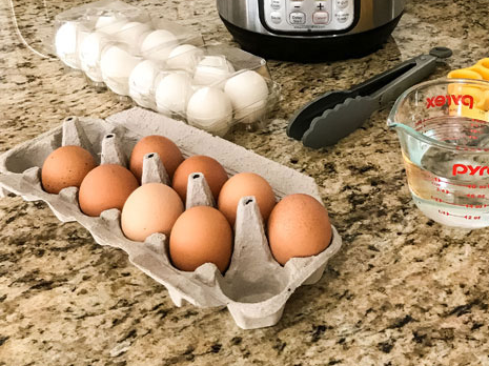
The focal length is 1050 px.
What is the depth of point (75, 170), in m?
0.882
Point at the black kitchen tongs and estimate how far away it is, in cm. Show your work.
Pixel: (359, 101)
Edges: (291, 137), (449, 51)
Span in pixels = sqrt((449 - 291)**2 + (137 - 51)**2) = 180 px
Actual span ~ 17.0 cm
Distance = focal length * actual span / span in pixels = 1050 * 17.0 / 180 = 99.2 cm
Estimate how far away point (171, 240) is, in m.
0.817
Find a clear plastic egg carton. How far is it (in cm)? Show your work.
Pixel: (165, 66)
Edges: (56, 24), (272, 108)
Span in pixels = sqrt((272 - 56)**2 + (108 - 24)**2) = 232 px
Actual span ~ 23.0 cm
Distance = focal length * actual span / span in pixels = 1050 * 23.0 / 232 = 104.1 cm
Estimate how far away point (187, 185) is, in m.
0.853
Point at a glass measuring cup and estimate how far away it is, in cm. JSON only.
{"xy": [472, 146], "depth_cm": 94.0}
